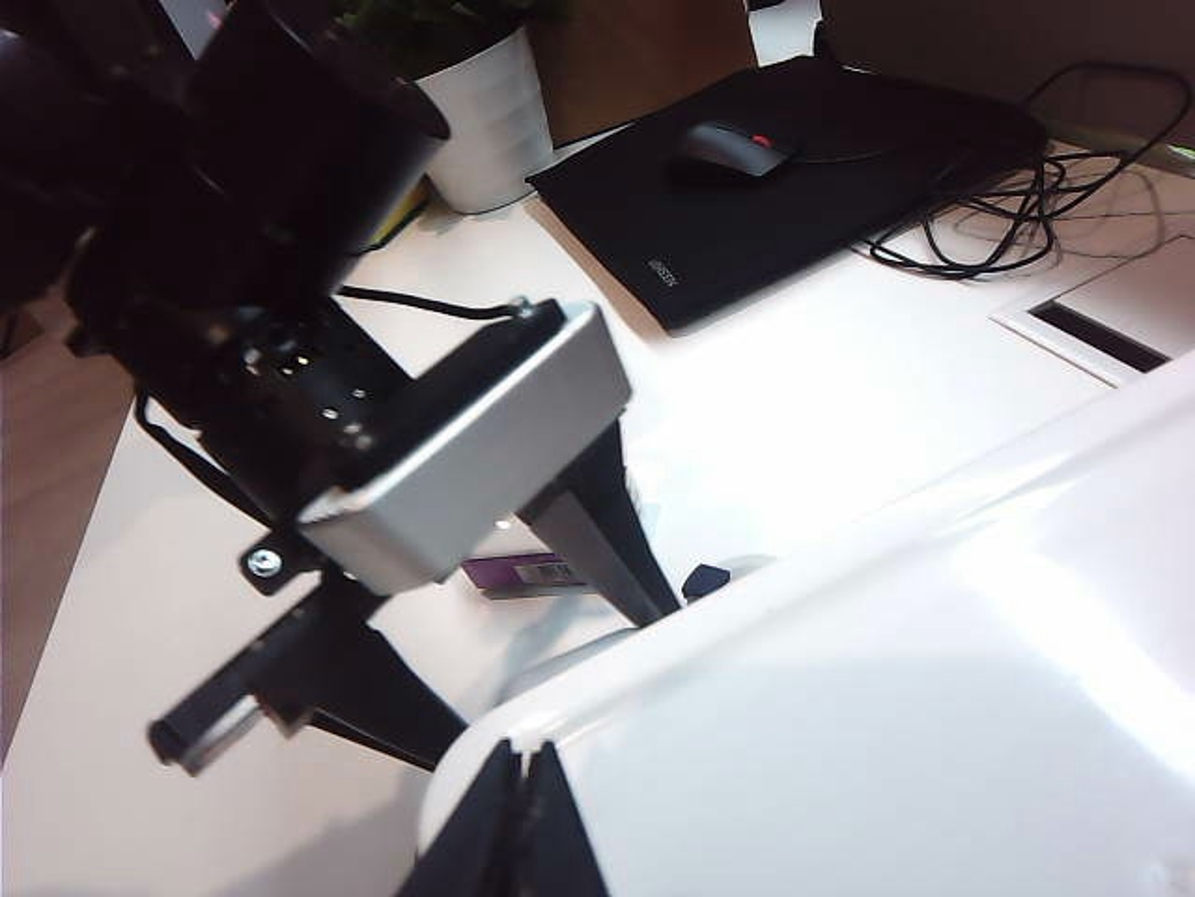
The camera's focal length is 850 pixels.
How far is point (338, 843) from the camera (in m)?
0.327
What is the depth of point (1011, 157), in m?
0.558
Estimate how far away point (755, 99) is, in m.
0.777
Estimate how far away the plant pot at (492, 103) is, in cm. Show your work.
Actual size ≈ 13.6 cm
Edges: (469, 58), (499, 204)
Size in the image = √((499 - 469)² + (204 - 58)²) = 149 px
Distance from the camera = focal length × actual size / size in the image = 850 × 13.6 / 149 = 77.6 cm
